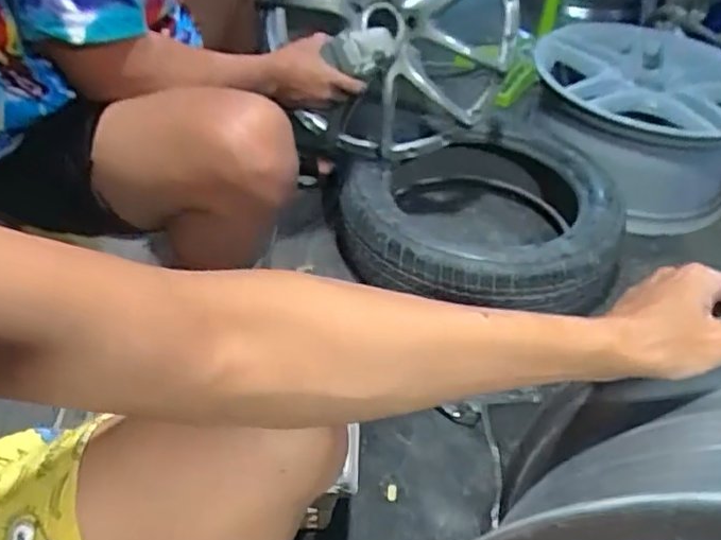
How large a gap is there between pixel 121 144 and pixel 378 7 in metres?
0.525

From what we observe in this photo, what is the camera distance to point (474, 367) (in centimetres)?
36.8

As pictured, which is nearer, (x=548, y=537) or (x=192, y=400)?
(x=548, y=537)

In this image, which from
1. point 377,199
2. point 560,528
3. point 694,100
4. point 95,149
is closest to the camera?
point 560,528

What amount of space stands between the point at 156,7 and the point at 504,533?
76.3 centimetres

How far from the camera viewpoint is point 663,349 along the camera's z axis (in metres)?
0.385

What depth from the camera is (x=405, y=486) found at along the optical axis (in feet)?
2.839

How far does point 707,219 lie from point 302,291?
1.277m

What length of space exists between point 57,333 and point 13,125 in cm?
63.7

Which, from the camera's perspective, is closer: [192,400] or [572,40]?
[192,400]

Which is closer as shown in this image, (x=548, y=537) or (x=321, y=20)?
(x=548, y=537)

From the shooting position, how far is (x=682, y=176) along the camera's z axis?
130.7cm

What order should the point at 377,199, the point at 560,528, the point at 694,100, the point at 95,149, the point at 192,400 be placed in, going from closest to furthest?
the point at 560,528 < the point at 192,400 < the point at 95,149 < the point at 377,199 < the point at 694,100

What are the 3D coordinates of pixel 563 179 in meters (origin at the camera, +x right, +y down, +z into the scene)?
(0.428, -0.189, 1.324)

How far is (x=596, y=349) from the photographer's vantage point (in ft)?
1.251

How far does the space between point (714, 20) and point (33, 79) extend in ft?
4.942

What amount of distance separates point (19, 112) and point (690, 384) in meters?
0.767

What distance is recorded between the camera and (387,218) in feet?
3.368

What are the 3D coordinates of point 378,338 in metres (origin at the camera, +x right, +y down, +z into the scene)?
(0.011, 0.038, 0.350)

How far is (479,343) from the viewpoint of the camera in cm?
36.2

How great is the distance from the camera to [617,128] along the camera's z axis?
1280mm

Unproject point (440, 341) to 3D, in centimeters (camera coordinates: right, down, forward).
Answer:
(4.5, 4.0, 35.5)

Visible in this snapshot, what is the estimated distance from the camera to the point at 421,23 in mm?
1133
